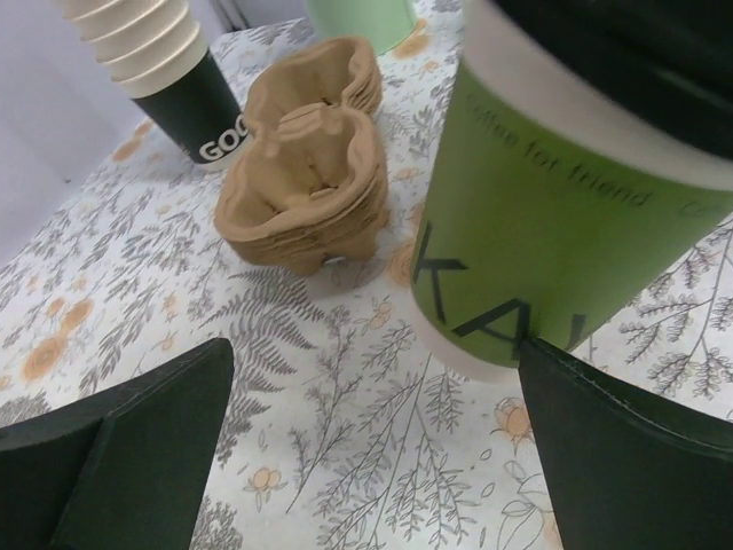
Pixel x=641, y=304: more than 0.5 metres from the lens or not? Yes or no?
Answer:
no
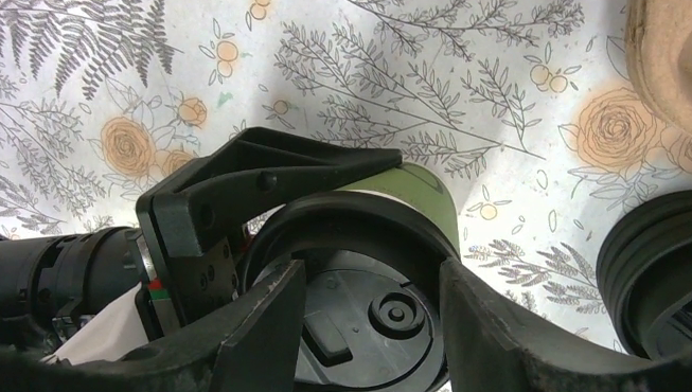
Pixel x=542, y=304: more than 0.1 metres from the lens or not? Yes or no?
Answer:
yes
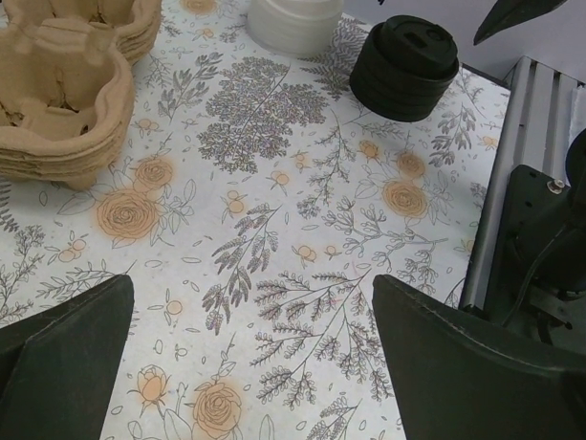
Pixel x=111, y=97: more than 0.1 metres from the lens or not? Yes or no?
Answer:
yes
